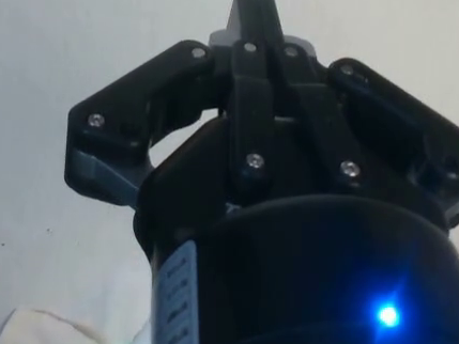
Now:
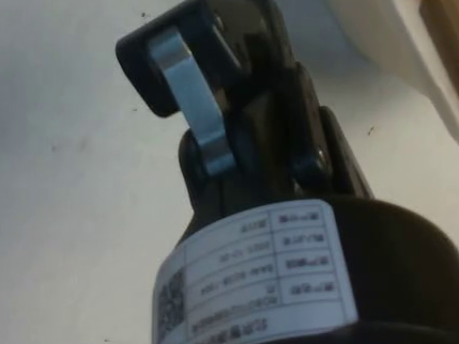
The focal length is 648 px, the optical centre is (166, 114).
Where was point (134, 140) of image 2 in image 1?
out of view
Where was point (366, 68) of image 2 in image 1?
out of view
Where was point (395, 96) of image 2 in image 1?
out of view
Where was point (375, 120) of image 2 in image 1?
out of view
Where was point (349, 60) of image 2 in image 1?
out of view
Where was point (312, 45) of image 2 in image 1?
out of view
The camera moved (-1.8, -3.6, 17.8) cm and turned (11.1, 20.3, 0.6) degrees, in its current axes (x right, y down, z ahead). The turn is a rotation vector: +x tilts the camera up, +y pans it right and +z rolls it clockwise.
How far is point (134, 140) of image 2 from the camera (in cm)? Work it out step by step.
Same point in image 1: out of view, so can't triangulate
Depth ≈ 41.0 cm
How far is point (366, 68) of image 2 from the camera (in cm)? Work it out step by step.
Same point in image 1: out of view, so can't triangulate
Depth ≈ 44.0 cm
